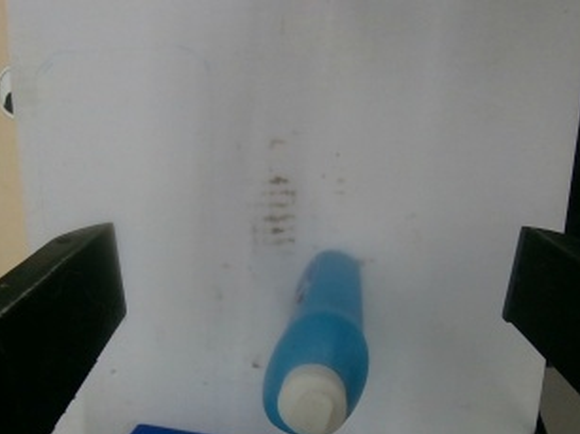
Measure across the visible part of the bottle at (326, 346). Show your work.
True size ≈ 4.5 cm
Edge pixels: (286, 331), (367, 362)
Size in the image = √((367 - 286)² + (362 - 331)²) = 87 px
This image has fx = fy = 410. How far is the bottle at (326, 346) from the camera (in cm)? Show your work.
Depth = focal length · true size / size in the image = 410 · 4.5 / 87 = 21.2 cm
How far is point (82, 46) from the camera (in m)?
0.379
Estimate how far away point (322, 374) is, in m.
0.194
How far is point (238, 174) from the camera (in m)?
0.372
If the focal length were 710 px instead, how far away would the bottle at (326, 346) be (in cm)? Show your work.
Depth = focal length · true size / size in the image = 710 · 4.5 / 87 = 36.7 cm
